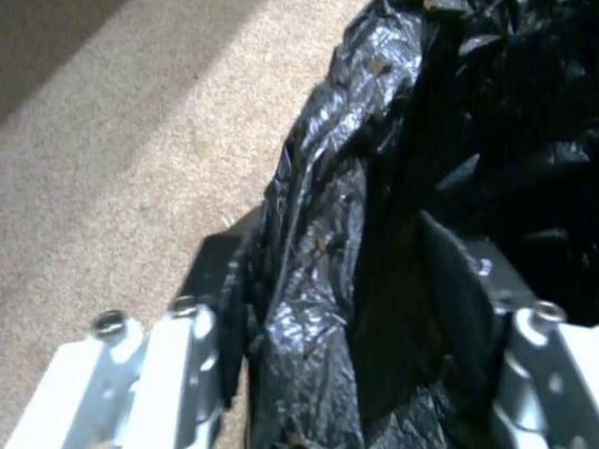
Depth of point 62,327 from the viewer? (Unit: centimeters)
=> 34.6 cm
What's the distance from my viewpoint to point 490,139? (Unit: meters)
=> 0.166 m
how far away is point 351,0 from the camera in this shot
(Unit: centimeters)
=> 53.4 cm
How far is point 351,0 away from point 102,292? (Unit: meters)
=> 0.449 m
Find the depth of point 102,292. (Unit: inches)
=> 14.2 in
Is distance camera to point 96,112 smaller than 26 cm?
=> no
